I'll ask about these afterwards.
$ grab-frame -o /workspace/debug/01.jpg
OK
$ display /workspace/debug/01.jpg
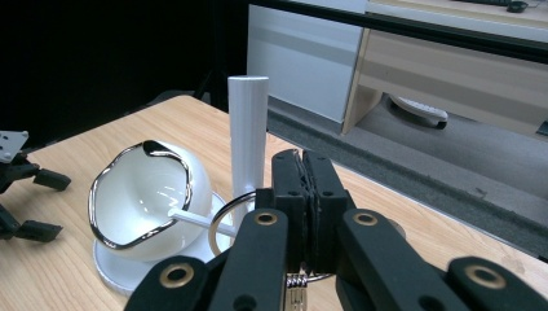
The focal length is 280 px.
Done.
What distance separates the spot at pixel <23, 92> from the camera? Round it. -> Close to 104 cm.
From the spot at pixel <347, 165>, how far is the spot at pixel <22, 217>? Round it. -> 130 cm
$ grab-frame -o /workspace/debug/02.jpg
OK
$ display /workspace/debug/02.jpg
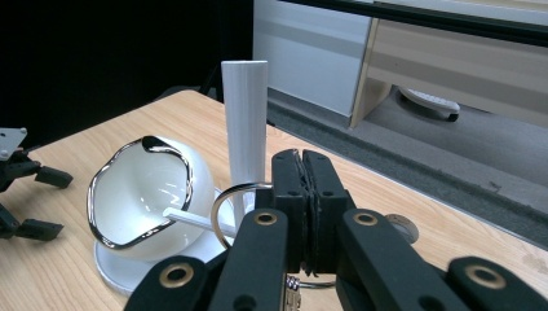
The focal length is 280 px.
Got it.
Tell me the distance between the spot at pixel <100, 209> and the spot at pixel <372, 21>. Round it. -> Roughly 136 cm in a straight line.
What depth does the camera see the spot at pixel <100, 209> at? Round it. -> About 30 cm.
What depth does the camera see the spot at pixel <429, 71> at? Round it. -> It's about 127 cm away.
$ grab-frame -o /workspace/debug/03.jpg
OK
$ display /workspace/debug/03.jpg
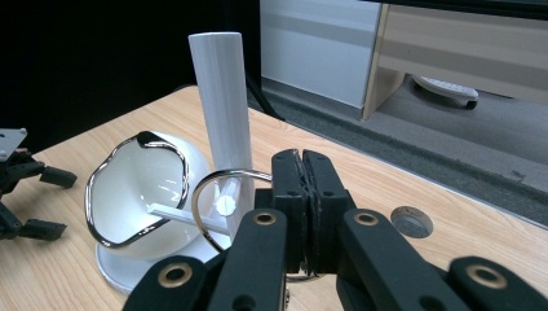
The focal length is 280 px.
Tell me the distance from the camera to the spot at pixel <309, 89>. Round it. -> 175 cm.
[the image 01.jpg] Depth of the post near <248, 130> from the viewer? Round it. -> Estimated at 15 cm.
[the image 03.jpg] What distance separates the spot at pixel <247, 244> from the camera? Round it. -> Looks like 6 cm.
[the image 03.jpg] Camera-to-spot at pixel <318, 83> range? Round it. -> Somewhere near 169 cm.
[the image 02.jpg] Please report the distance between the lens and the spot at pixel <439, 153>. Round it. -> I'd estimate 149 cm.
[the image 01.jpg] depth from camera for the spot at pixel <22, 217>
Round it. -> The camera is 38 cm from the spot at pixel <22, 217>.
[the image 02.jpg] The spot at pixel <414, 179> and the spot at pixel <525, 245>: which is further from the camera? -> The spot at pixel <414, 179> is farther.
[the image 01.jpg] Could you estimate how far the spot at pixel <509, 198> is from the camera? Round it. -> The spot at pixel <509, 198> sits about 132 cm away.
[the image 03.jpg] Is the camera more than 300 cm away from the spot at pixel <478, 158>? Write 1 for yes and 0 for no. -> 0
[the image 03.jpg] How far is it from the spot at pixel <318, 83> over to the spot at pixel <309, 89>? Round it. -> approx 8 cm
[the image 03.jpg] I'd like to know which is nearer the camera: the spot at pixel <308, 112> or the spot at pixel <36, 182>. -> The nearer one is the spot at pixel <36, 182>.
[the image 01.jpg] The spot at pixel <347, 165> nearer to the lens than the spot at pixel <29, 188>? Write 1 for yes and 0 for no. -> 0
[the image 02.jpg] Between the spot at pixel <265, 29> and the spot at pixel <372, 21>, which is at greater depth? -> I think the spot at pixel <265, 29>.
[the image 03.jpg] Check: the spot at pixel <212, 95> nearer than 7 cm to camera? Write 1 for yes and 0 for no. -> 0
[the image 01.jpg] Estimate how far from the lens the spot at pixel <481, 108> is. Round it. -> Roughly 121 cm from the viewpoint.
